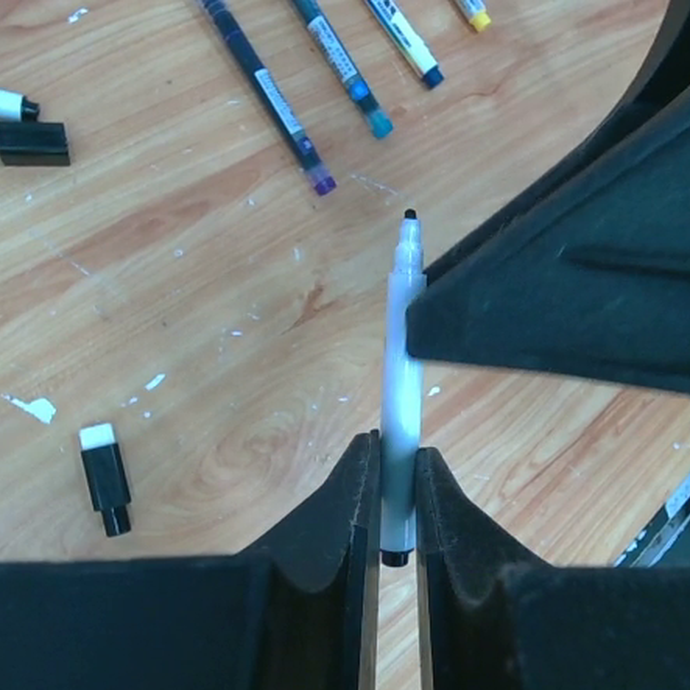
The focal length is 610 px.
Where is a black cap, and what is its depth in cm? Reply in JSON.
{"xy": [24, 144], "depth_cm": 22.0}
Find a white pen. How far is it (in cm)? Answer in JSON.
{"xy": [401, 373], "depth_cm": 14.0}
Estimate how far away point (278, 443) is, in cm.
25.8
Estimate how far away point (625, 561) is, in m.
0.333
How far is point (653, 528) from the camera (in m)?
0.344
